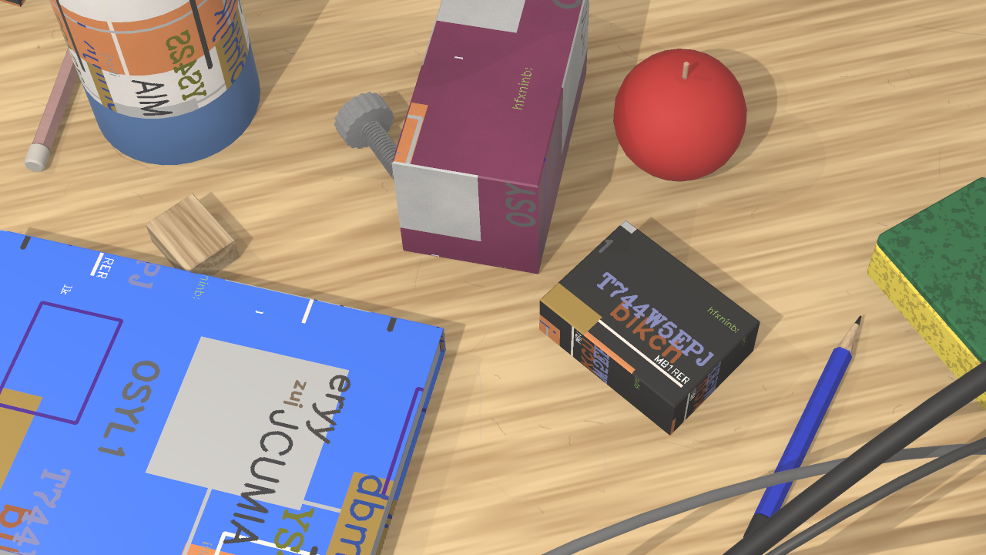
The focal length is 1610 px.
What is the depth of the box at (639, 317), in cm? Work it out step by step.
Physical size: about 8.7 cm
Edges: (576, 266), (720, 383)
Apparent size = sqrt((720 - 576)^2 + (383 - 266)^2) = 186 px
Depth = focal length * physical size / apparent size = 1610 * 8.7 / 186 = 75.3 cm
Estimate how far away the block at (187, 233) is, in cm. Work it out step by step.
Physical size: about 4.0 cm
Edges: (167, 210), (219, 270)
Apparent size = sqrt((219 - 167)^2 + (270 - 210)^2) = 79 px
Depth = focal length * physical size / apparent size = 1610 * 4.0 / 79 = 81.5 cm
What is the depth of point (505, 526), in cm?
72.4
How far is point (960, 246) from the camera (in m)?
0.756
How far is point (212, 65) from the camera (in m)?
0.783
